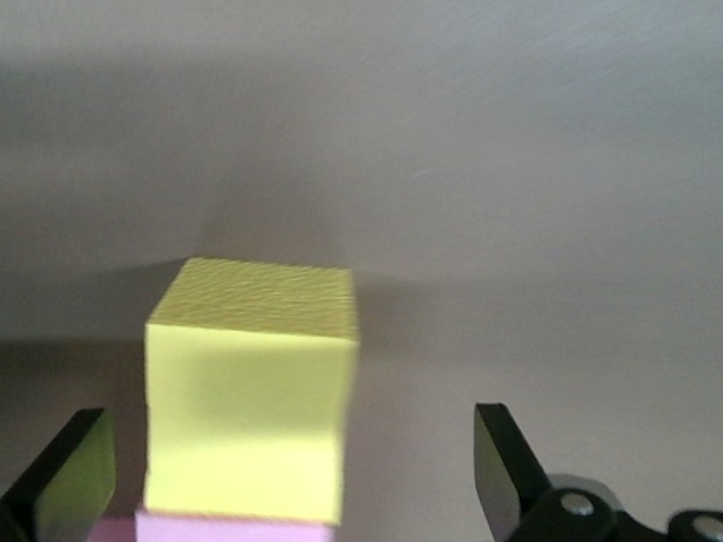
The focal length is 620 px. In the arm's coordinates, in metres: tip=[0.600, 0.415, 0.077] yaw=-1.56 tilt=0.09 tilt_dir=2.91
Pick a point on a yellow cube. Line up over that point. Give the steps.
Yellow cube: at (250, 388)
Where the gripper would land: (298, 385)
Offset right in the image ~ -0.014 m
Offset up in the image ~ -0.001 m
Image right, in the arm's axes = (cos(yaw), sin(yaw)) = (cos(-1.56), sin(-1.56)) = (0.011, -1.000)
Image up, in the arm's axes = (-sin(yaw), cos(yaw)) = (1.000, 0.011)
Move = offset right * image right + offset up * image up = -0.014 * (0.011, -1.000) + (-0.001) * (1.000, 0.011) = (-0.001, 0.014) m
Target = tip + move = (0.600, 0.415) + (-0.001, 0.014) = (0.599, 0.429) m
Distance to move = sqrt((-0.001)**2 + 0.014**2) = 0.014 m
Already lined up (within 0.02 m)? 0.014 < 0.02, so yes
